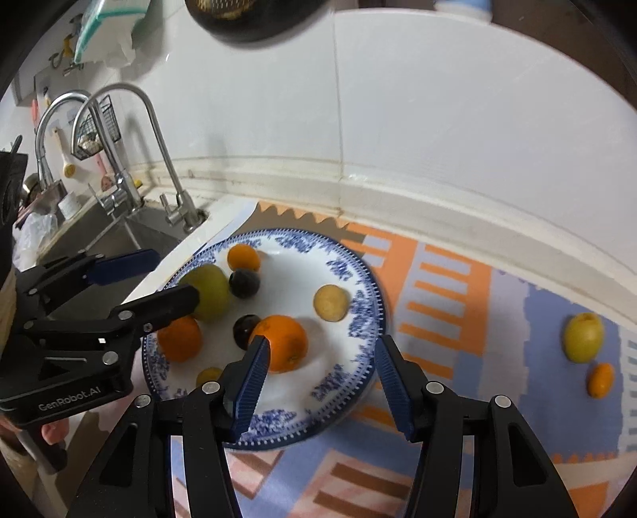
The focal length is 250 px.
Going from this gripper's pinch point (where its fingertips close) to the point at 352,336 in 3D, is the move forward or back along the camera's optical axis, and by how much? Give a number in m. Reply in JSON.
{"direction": "forward", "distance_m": 0.048}

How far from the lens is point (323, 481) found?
11.4 cm

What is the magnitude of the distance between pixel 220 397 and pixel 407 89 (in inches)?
10.49

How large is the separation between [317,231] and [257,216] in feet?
0.305

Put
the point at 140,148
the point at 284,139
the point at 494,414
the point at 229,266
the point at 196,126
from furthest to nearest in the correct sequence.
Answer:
the point at 140,148, the point at 196,126, the point at 284,139, the point at 229,266, the point at 494,414

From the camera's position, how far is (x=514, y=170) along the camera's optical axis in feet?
0.563

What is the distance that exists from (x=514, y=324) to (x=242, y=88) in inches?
16.15

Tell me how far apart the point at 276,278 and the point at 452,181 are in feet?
0.682

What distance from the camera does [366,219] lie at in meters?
0.291

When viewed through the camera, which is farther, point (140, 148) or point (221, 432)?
point (140, 148)

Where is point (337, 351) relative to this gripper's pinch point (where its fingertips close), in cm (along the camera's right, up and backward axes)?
(1.0, -1.9, -4.3)

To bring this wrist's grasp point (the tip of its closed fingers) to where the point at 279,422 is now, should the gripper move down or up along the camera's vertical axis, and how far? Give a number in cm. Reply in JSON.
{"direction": "down", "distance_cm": 5.9}

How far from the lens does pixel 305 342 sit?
16.3cm

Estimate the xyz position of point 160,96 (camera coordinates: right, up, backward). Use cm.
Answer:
(-30.6, 33.5, -29.3)

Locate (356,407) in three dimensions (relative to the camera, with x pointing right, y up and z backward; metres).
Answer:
(0.023, -0.091, -0.149)

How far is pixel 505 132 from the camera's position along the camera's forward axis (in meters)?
0.153

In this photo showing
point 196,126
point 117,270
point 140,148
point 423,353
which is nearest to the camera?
point 117,270

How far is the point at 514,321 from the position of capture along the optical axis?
174 mm

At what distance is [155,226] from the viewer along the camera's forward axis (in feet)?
1.219

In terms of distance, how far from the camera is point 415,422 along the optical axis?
6.5 cm

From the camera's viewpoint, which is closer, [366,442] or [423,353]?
[366,442]

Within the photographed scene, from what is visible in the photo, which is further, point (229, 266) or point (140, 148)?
point (140, 148)

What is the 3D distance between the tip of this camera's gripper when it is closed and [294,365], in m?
0.048

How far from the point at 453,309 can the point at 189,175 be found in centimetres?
48.0

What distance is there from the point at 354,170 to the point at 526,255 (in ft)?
0.749

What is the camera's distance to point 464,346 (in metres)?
0.169

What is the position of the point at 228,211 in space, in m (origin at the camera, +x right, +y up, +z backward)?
(-0.138, 0.092, -0.335)
